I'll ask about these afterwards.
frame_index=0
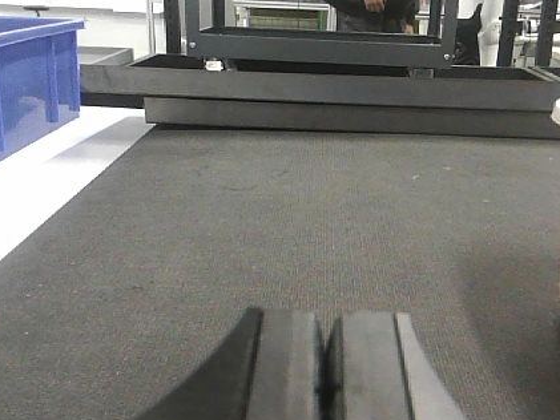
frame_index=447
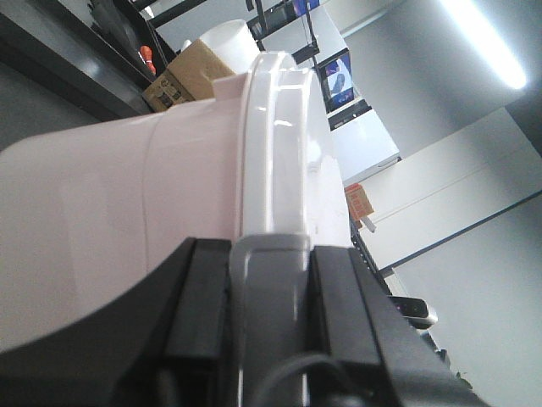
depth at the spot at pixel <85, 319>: 7.5 cm
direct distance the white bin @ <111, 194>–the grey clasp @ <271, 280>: 7.5 cm
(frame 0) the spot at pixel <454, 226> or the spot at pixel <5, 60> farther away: the spot at pixel <5, 60>
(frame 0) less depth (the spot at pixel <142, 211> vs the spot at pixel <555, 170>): the spot at pixel <142, 211>
